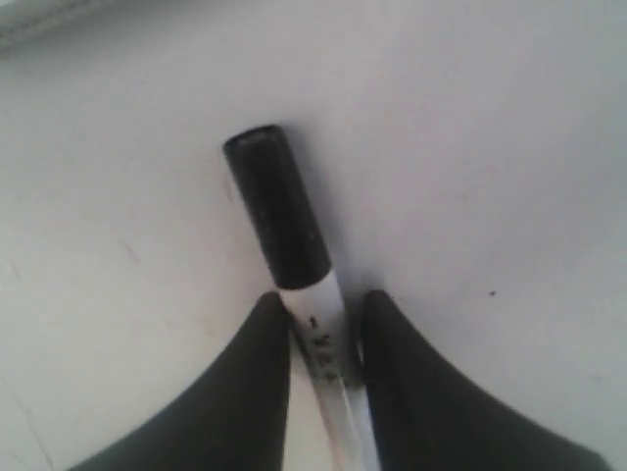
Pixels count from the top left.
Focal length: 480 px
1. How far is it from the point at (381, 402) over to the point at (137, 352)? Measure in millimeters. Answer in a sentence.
The estimated distance from the point at (137, 352) to the point at (381, 402) is 69 mm.
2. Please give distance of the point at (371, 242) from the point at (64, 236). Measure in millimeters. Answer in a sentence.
The 3D distance between the point at (371, 242) and the point at (64, 236) comes to 72 mm.
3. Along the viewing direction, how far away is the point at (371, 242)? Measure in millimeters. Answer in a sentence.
The camera is separated from the point at (371, 242) by 113 mm.
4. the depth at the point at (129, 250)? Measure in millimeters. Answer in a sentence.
The camera is separated from the point at (129, 250) by 114 mm.
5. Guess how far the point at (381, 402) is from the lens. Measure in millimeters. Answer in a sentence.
The point at (381, 402) appears at a camera distance of 89 mm.
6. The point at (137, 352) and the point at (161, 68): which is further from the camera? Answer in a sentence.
For the point at (137, 352) versus the point at (161, 68), the deeper object is the point at (137, 352).
